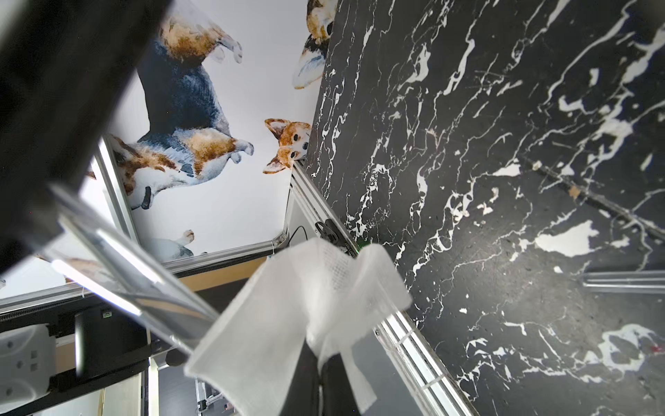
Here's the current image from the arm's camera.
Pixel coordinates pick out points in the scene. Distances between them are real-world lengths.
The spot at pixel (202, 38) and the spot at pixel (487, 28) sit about 417 mm from each other.
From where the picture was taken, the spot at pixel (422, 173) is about 315 mm away.
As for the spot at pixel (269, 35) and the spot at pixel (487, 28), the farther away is the spot at pixel (269, 35).
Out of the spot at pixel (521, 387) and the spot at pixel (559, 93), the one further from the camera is the spot at pixel (521, 387).
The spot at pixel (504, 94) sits 227 mm from the camera.
